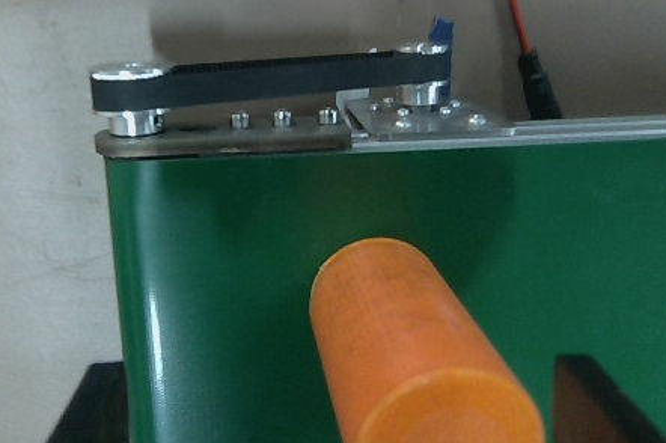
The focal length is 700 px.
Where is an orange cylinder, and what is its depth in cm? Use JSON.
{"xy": [431, 407], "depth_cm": 16.3}
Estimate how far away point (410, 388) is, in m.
0.16
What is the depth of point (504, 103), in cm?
29.4
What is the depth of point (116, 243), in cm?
22.7
